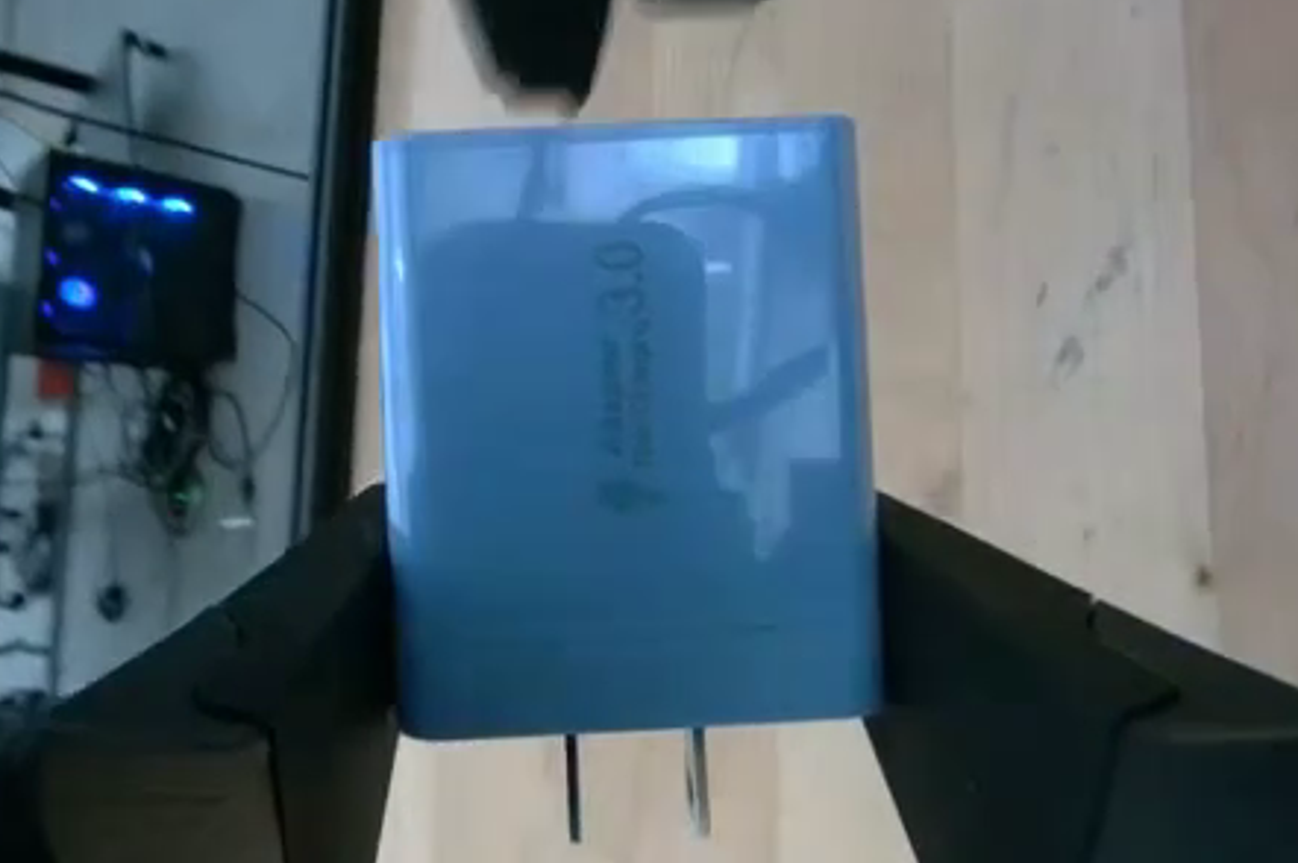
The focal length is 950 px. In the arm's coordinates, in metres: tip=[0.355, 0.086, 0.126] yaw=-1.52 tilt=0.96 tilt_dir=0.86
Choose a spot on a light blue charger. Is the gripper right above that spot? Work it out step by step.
Light blue charger: at (626, 412)
Spot straight below the gripper: (615, 515)
Error right in the picture ≈ 0.018 m
Error up in the picture ≈ 0.007 m
Picture right, in the arm's axes = (cos(yaw), sin(yaw)) = (cos(-1.52), sin(-1.52)) = (0.051, -0.999)
Picture up, in the arm's axes = (-sin(yaw), cos(yaw)) = (0.999, 0.051)
Move = error right × picture right + error up × picture up = 0.018 × (0.051, -0.999) + 0.007 × (0.999, 0.051) = (0.008, -0.018) m
Target = tip + move = (0.355, 0.086) + (0.008, -0.018) = (0.363, 0.068) m
Distance to move = √(0.008² + (-0.018)²) = 0.01970 m
Lined up (within 0.02 m)? 0.01970 < 0.02, so yes
